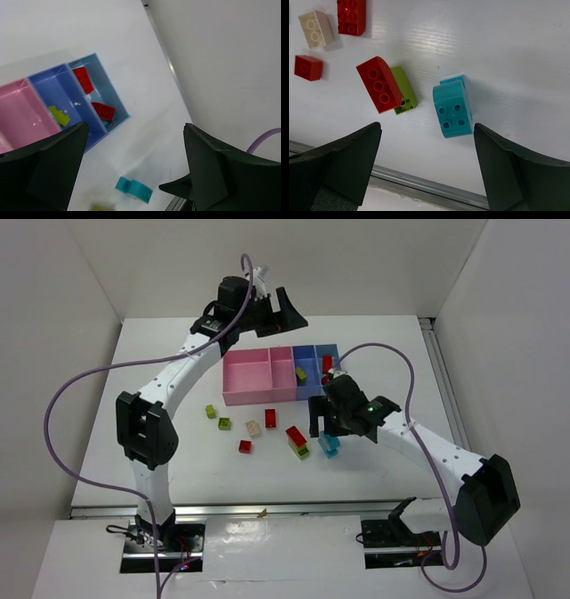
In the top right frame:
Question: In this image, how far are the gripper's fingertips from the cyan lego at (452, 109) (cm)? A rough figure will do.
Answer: 4 centimetres.

